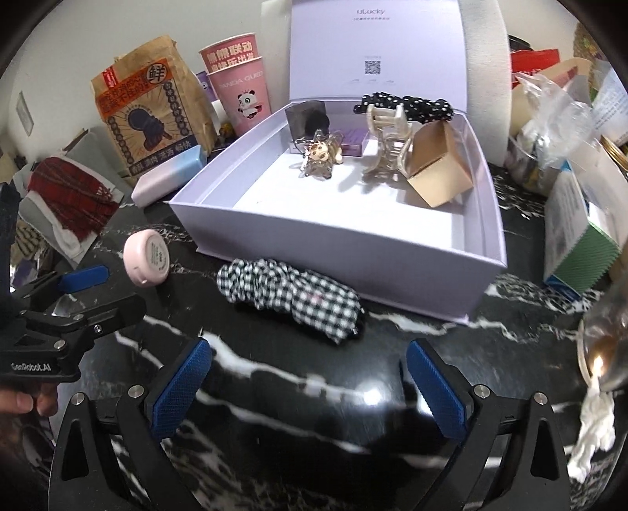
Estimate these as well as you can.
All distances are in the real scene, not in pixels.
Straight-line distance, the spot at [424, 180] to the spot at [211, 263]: 190 millimetres.
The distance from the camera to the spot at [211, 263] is 197 millimetres.
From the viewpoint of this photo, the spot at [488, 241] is 109 millimetres away.
